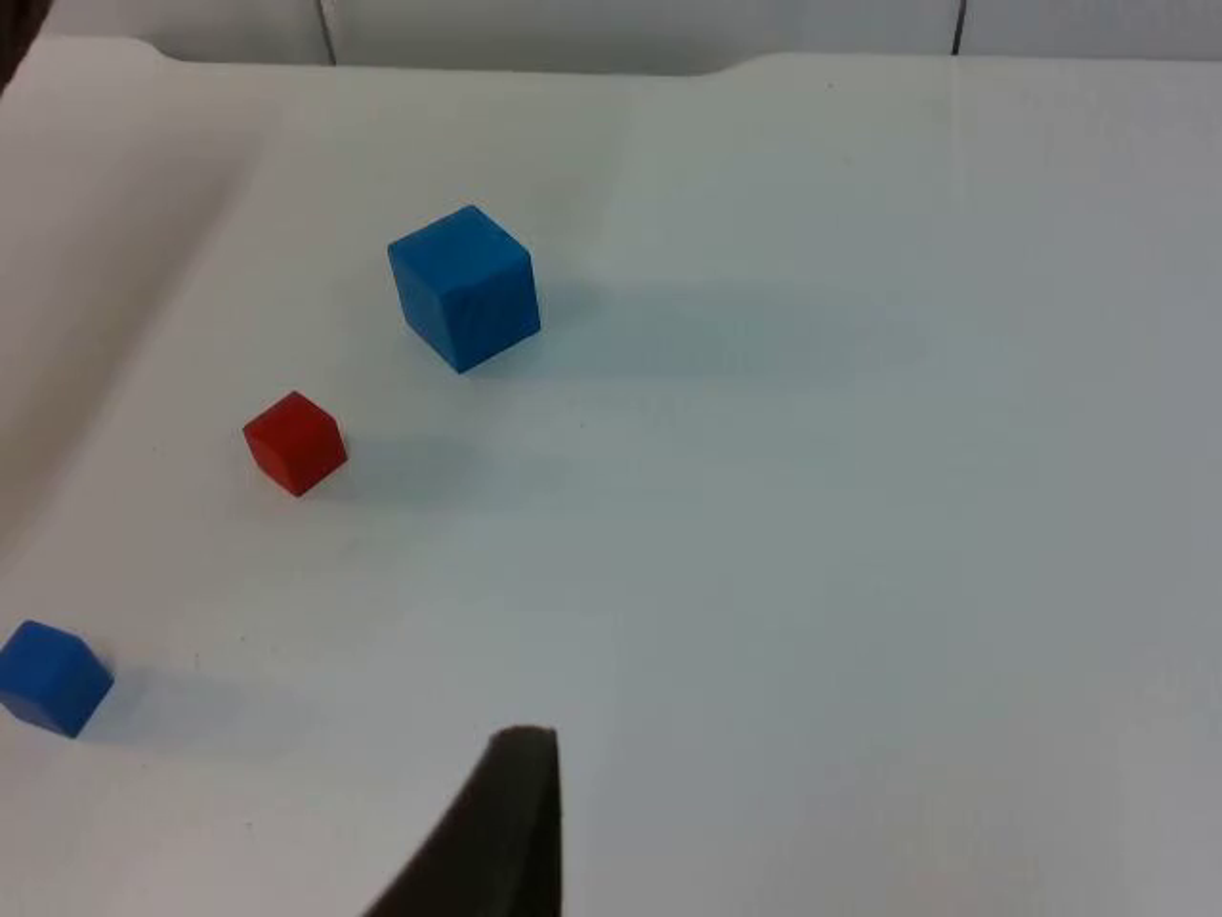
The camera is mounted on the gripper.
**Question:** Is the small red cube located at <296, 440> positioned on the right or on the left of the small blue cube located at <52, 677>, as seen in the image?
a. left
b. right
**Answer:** b.

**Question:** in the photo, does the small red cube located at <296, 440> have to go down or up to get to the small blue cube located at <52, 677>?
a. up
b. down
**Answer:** b.

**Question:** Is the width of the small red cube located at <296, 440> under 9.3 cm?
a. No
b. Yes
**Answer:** b.

